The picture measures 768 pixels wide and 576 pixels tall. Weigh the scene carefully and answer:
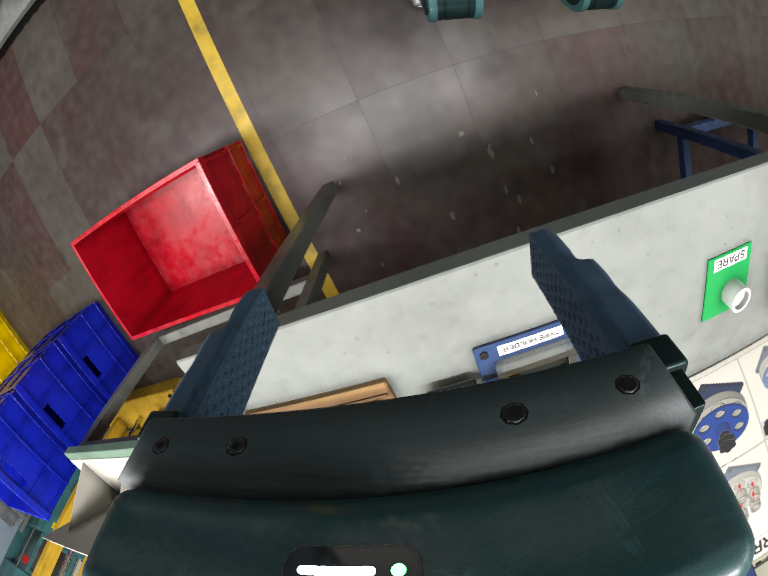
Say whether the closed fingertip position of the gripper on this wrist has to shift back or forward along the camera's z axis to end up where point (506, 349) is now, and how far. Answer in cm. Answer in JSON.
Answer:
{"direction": "forward", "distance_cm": 20.8}

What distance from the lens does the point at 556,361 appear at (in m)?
0.359

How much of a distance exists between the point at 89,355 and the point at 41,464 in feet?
1.782

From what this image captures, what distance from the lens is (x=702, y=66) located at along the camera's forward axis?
2.738ft

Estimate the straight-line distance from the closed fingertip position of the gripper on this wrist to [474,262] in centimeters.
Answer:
18.9

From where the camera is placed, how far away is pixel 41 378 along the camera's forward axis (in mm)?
1006

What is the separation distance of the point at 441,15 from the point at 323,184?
70.8cm

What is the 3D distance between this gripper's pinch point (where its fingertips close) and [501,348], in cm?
24.4

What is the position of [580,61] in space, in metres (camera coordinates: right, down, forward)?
(0.606, -0.698, 0.907)

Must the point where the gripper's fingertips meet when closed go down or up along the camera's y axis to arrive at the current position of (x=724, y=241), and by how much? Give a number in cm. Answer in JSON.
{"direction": "up", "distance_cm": 4.9}

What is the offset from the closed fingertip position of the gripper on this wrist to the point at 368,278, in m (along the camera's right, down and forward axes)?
(-0.059, -0.030, 1.165)

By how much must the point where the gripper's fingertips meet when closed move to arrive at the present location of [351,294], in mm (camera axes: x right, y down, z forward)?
(-37, 9, 213)

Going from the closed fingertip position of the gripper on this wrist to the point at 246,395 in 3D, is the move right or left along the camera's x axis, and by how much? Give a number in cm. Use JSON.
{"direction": "left", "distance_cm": 5.4}

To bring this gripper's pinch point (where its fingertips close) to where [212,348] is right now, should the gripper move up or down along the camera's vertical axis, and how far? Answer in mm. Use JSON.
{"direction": "down", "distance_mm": 24}

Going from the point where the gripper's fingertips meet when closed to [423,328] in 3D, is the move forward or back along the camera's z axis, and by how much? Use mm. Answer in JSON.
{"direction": "forward", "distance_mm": 208}

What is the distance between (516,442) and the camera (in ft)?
0.168

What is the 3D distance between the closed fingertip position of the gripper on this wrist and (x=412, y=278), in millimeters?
193

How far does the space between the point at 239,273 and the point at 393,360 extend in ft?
3.097

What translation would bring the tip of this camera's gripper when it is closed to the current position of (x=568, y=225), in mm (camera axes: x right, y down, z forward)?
(163, -54, 159)

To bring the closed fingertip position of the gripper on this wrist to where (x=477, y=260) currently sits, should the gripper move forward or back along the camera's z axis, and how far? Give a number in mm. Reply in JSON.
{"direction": "forward", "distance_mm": 172}
